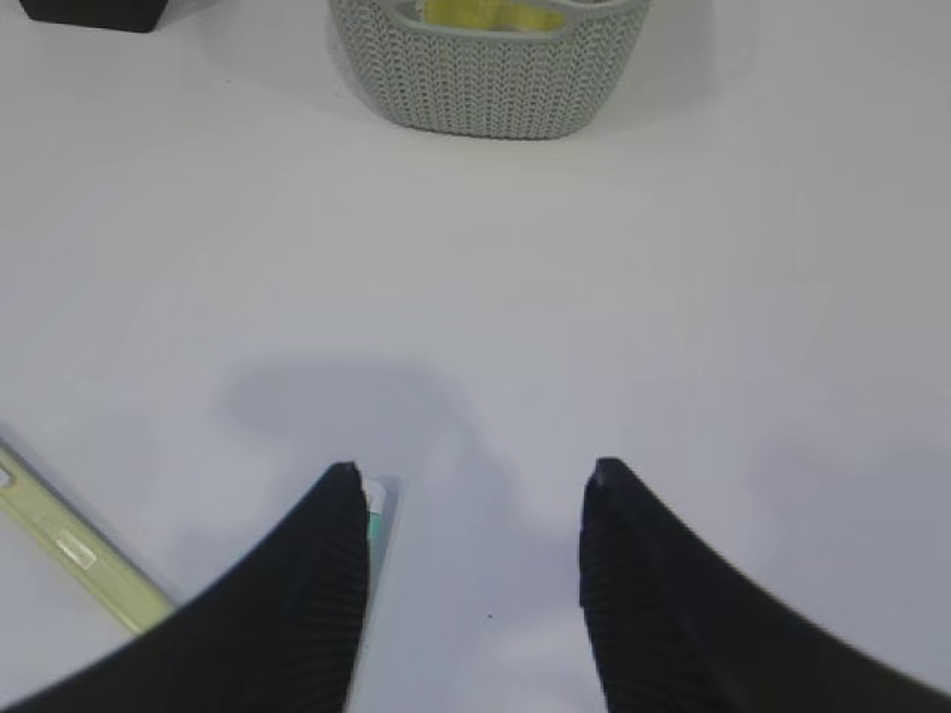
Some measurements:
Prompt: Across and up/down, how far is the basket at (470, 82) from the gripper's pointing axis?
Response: Right: 4mm, up: 37mm.

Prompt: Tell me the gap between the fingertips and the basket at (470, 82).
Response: 255mm.

